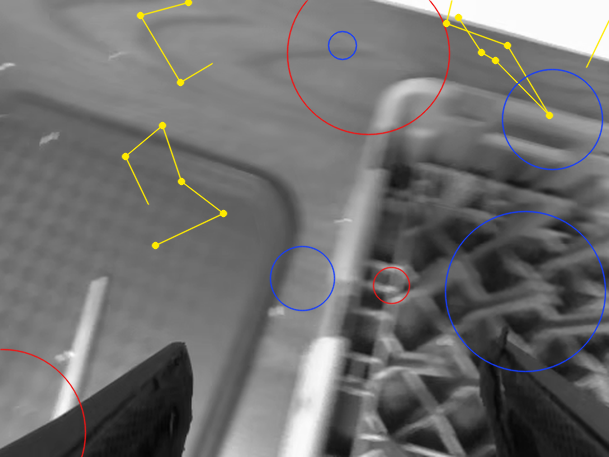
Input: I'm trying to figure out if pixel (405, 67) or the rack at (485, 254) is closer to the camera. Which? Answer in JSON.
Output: {"value": "rack at (485, 254)"}
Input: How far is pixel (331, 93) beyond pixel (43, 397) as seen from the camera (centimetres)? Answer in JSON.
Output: {"value_cm": 6.9}
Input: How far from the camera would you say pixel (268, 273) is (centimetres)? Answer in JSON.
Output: {"value_cm": 31.3}
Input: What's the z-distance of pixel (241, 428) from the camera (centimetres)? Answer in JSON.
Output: {"value_cm": 28.6}
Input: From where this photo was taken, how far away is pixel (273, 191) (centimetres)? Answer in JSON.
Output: {"value_cm": 32.7}
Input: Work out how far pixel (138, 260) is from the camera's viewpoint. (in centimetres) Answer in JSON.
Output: {"value_cm": 31.8}
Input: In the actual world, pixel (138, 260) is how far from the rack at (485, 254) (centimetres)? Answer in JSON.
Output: {"value_cm": 26.3}
